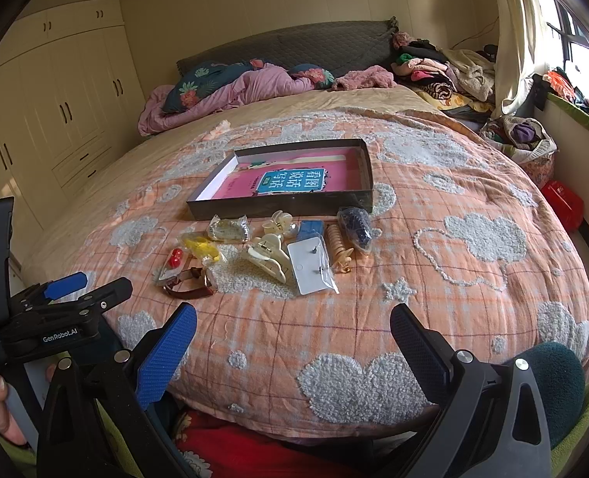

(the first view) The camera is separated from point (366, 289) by 243 millimetres.
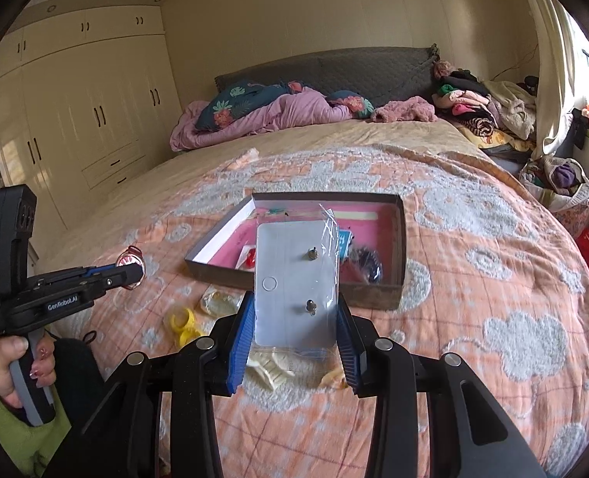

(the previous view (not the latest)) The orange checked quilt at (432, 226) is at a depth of 283 millimetres.
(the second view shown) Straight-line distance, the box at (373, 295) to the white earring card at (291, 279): 161 millimetres.
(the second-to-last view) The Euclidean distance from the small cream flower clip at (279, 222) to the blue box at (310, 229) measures 44 millimetres.
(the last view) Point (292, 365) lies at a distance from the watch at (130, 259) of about 196 millimetres.
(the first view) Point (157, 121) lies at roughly 1383 millimetres from the camera.
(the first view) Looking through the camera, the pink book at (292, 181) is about 428 millimetres away.
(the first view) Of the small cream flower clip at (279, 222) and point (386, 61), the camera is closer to the small cream flower clip at (279, 222).
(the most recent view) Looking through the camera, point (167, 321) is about 284 millimetres away.
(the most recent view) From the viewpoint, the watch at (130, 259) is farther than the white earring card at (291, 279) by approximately 82 millimetres.
